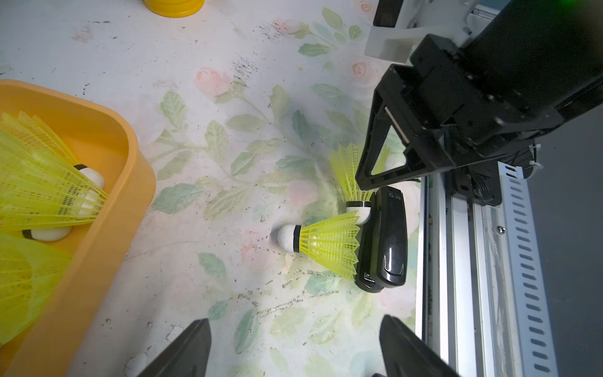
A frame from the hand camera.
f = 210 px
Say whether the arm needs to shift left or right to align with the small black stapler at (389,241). Easy: right.
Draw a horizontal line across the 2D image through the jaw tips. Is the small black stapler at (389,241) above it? Yes.
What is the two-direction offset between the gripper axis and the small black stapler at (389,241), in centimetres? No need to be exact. Move the gripper 9 cm right and 3 cm down.
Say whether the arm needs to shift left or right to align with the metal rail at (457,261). Easy: right.
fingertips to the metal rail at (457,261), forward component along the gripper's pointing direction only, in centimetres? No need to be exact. 13 cm forward.
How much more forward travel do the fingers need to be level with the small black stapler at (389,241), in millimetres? Approx. 100 mm.
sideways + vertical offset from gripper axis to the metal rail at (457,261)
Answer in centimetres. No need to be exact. To line the gripper up with the metal rail at (457,261) in its own frame, it should move 19 cm right and 8 cm down.
